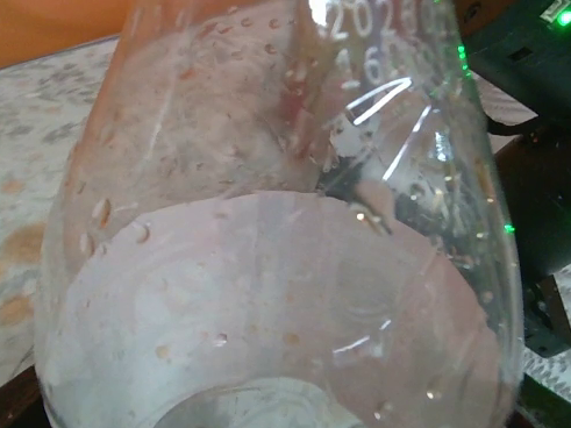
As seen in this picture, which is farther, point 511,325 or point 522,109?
point 522,109

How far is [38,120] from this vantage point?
406 mm

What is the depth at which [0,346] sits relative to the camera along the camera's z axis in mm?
245

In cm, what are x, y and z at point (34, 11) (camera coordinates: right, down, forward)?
(-29.9, -24.1, 50.8)

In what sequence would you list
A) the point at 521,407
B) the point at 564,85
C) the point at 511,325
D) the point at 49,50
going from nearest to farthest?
the point at 521,407 < the point at 564,85 < the point at 511,325 < the point at 49,50

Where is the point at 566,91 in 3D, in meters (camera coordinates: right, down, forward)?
(0.086, -0.038, 0.140)

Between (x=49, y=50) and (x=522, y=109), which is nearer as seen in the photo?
(x=522, y=109)

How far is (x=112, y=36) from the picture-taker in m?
0.58

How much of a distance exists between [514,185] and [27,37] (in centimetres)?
55.8

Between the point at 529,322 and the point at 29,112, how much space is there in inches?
17.06

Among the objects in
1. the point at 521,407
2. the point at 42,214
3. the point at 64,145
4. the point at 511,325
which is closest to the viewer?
the point at 521,407

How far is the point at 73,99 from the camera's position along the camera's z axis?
441 mm

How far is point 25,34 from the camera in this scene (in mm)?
513

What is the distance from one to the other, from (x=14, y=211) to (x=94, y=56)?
27.0 cm

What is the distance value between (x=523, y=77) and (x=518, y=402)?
0.10m

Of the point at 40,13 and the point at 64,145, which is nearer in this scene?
the point at 64,145

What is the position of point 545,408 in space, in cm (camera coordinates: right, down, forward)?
(3.9, 2.9, 7.2)

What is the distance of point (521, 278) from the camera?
0.670ft

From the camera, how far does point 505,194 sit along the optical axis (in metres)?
0.20

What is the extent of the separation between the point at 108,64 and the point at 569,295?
49.0 centimetres

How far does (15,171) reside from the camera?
1.152 feet

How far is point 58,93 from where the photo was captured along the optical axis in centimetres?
44.5

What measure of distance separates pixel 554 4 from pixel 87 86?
0.45 metres
